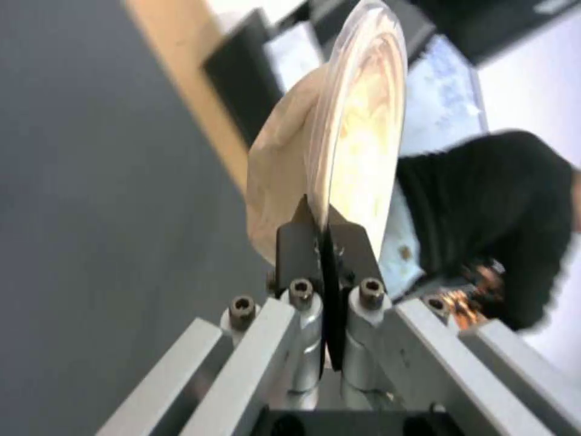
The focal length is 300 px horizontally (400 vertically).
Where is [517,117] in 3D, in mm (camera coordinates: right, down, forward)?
(1987, -658, 2528)

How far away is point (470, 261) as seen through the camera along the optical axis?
1.073m

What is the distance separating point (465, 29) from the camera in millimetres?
554

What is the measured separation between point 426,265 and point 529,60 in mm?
2209

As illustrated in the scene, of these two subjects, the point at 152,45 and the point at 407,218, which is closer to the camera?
the point at 152,45

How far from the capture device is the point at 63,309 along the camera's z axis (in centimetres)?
20.6

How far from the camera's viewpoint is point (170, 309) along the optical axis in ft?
0.932

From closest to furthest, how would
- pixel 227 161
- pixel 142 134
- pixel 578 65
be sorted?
pixel 142 134 → pixel 227 161 → pixel 578 65

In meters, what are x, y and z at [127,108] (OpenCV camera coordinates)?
(-0.171, -0.088, 0.310)

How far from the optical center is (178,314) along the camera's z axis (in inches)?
11.44

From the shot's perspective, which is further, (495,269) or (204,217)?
(495,269)

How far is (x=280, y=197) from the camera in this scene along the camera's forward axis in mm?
177

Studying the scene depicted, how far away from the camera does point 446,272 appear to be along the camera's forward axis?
3.667ft

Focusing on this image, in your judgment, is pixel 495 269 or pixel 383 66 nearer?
pixel 383 66

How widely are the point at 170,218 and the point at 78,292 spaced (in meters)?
0.113

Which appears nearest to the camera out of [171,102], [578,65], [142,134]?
[142,134]

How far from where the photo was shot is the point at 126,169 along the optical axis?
0.287 meters

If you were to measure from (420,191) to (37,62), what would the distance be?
116.9 centimetres

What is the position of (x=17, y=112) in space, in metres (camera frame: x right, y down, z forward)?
(-0.200, -0.058, 0.215)

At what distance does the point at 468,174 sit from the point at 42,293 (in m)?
1.215

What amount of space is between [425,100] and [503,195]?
166.6cm

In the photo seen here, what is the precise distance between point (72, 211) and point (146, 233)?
66 mm

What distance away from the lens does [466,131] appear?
246.8 centimetres
